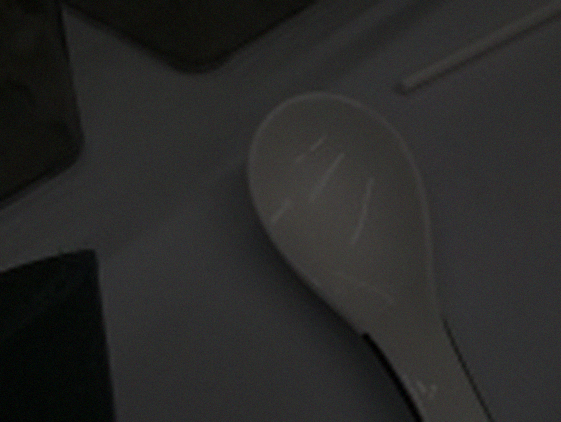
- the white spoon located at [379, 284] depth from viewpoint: 19.1 cm.
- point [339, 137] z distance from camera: 21.4 cm.
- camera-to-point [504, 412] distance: 16.9 cm.
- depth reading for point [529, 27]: 27.5 cm.
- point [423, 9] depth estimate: 28.2 cm.
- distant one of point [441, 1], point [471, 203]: Point [441, 1].
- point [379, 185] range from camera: 21.0 cm.
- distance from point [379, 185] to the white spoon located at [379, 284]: 3.1 cm.
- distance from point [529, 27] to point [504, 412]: 15.8 cm.
